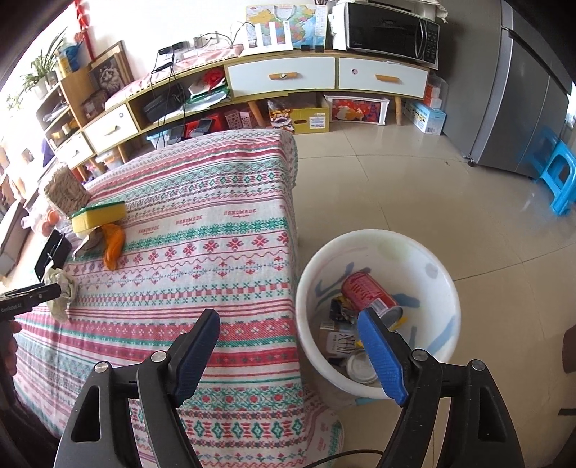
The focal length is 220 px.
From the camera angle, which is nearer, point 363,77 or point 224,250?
point 224,250

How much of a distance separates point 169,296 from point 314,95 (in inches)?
49.29

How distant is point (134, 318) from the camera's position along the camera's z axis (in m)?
0.203

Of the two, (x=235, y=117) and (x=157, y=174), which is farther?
(x=235, y=117)

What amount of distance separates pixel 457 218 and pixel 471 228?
2.62 inches

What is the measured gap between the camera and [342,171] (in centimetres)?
77.8

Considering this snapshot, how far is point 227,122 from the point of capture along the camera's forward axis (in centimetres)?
100.1

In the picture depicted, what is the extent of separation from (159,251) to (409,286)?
342mm

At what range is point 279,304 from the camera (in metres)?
0.208

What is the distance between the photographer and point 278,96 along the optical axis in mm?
839

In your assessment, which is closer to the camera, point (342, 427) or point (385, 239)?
point (385, 239)

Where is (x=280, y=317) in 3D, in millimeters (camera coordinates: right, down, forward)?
(-8, 59, 200)

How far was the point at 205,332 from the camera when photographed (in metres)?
0.091

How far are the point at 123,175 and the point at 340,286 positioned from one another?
50.3cm

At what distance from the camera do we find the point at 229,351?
0.607 feet

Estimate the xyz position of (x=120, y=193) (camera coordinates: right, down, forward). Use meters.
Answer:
(-0.334, -0.118, 0.334)

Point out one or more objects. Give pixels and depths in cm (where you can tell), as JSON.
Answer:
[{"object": "fridge", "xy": [526, 90]}, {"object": "cabinet", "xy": [288, 79], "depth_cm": 76.6}, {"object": "white bin", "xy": [439, 284], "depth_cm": 22.3}, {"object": "blue stool", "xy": [556, 176]}, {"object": "red can", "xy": [367, 293], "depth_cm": 26.9}]

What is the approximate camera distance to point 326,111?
0.860 m
